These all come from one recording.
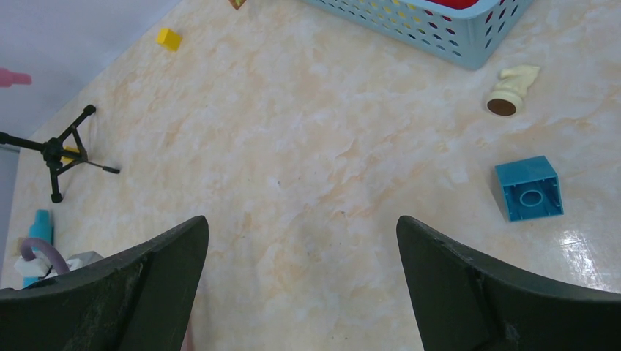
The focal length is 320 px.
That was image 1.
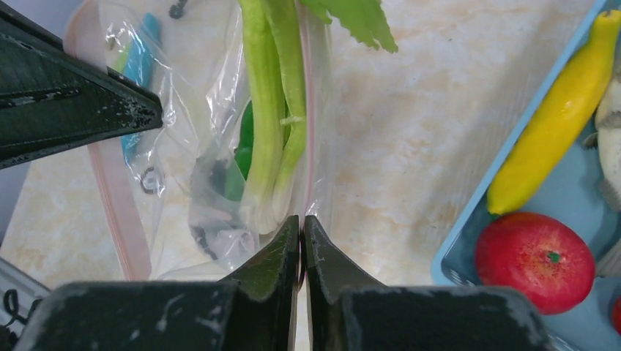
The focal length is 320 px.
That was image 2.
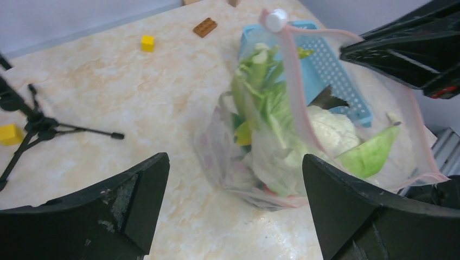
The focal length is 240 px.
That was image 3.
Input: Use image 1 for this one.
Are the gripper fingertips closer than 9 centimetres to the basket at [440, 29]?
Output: no
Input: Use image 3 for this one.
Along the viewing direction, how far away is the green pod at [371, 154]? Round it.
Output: around 21 centimetres
